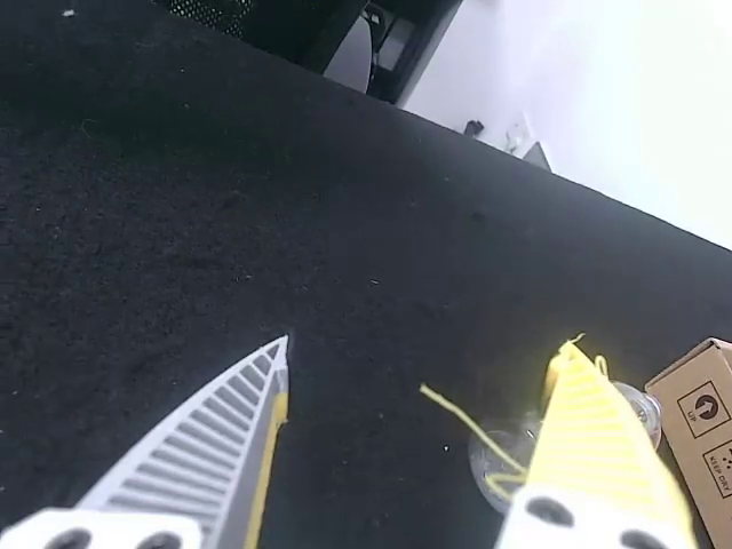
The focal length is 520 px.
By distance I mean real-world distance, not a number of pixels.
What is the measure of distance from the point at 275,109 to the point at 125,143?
108mm

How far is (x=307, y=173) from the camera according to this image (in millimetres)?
311

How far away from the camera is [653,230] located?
1.538 feet

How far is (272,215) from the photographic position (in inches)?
10.83

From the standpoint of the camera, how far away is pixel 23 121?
0.25 metres

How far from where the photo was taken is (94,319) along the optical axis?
0.20 m

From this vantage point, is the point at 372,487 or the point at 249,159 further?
the point at 249,159

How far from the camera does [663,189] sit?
3.193 ft

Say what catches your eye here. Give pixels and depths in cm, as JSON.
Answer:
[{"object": "cardboard box", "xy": [700, 418], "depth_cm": 27.2}]

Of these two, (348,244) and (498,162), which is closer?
(348,244)

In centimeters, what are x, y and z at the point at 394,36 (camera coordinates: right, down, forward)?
(13.9, -77.2, 173.0)

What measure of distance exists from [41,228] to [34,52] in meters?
0.13

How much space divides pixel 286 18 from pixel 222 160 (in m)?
0.20

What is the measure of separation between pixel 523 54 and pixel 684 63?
663mm

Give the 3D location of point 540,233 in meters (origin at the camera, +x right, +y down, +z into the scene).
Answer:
(0.138, -0.025, 0.381)

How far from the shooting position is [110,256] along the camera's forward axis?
218 millimetres

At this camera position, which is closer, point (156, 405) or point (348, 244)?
point (156, 405)

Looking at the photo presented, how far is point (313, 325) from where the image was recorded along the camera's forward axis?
0.24 meters
